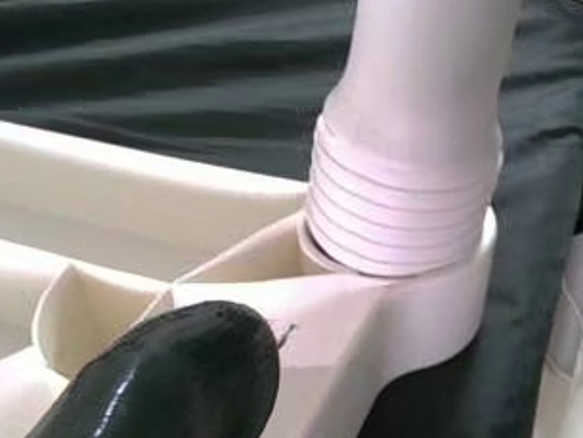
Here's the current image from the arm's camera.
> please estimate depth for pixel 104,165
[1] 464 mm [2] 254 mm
[2]
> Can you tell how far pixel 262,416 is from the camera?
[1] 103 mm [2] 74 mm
[1]
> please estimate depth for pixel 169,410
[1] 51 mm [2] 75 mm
[2]
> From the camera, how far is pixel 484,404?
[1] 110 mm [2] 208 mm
[2]
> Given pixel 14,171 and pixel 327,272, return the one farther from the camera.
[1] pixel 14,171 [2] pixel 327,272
[1]
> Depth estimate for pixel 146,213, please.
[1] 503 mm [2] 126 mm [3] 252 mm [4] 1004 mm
[3]
